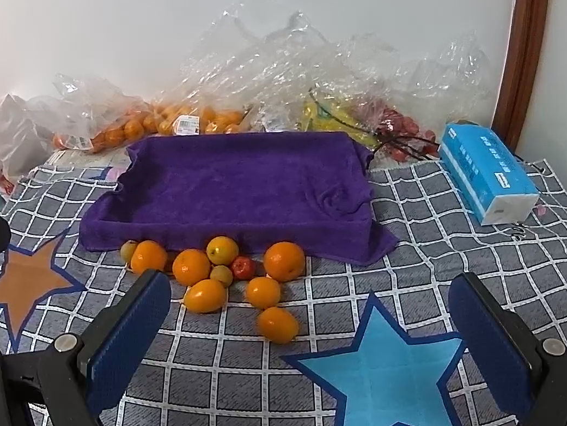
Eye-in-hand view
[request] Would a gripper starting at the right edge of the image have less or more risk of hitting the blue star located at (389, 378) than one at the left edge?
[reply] More
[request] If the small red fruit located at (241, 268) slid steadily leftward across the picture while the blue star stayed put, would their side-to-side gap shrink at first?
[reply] No
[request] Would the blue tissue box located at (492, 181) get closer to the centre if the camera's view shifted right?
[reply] Yes
